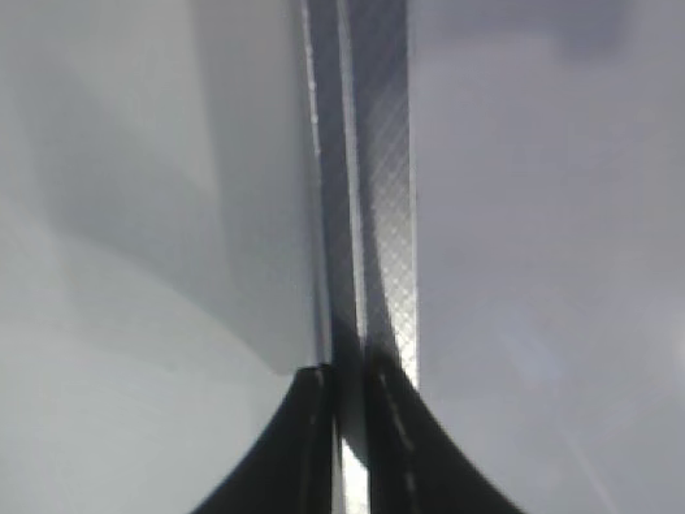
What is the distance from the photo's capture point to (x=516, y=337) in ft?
0.362

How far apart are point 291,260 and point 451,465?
0.038m

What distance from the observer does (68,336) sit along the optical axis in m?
0.108

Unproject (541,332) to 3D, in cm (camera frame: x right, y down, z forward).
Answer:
(3.4, 1.3, 11.0)

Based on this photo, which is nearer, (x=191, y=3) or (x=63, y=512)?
(x=191, y=3)

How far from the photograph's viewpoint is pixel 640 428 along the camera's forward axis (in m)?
0.122

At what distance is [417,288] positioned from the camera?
0.104 meters

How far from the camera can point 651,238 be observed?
0.105 meters

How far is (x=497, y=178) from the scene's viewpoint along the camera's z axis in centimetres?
9.7

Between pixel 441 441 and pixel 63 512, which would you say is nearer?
pixel 441 441

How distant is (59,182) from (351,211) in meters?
0.045

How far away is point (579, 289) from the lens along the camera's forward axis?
0.352ft

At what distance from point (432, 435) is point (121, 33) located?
0.072 metres

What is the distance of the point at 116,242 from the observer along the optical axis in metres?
0.103

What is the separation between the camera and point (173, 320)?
11.0 centimetres

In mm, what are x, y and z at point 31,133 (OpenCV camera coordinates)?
(-46, -18, 94)

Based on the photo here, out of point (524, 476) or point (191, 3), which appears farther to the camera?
point (524, 476)

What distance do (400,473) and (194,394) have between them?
4.8 centimetres

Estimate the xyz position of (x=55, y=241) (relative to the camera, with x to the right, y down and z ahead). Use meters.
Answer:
(-0.045, -0.002, 0.101)

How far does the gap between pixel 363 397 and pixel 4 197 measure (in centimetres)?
6.7

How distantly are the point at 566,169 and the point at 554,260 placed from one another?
15 millimetres
